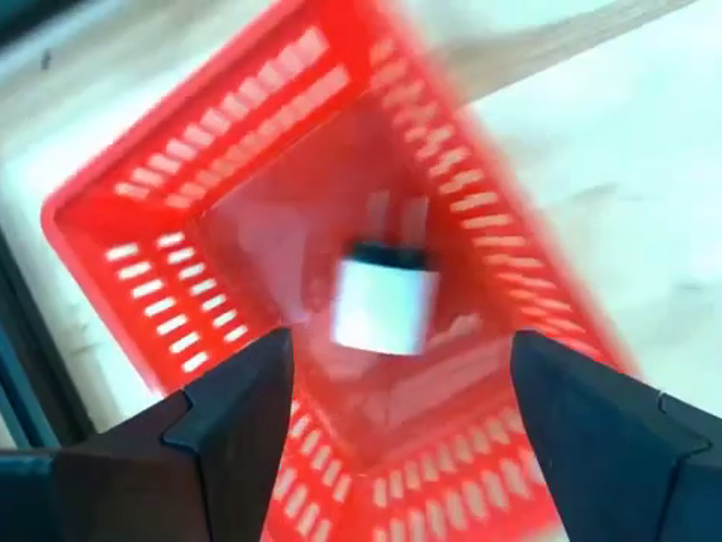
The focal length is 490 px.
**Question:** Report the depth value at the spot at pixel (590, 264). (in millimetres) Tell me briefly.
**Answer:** From where the picture was taken, the spot at pixel (590, 264) is about 173 millimetres away.

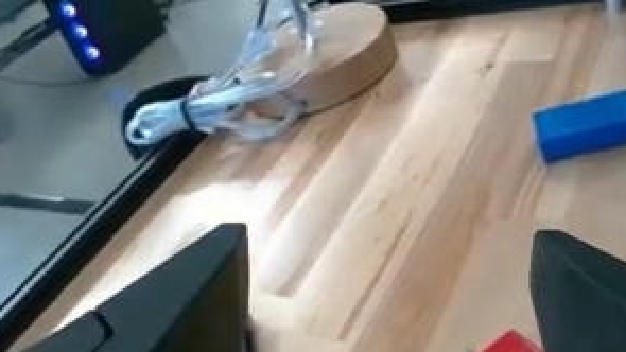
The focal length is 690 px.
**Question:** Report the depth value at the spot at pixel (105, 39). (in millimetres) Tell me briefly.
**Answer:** From where the picture was taken, the spot at pixel (105, 39) is about 3576 millimetres away.

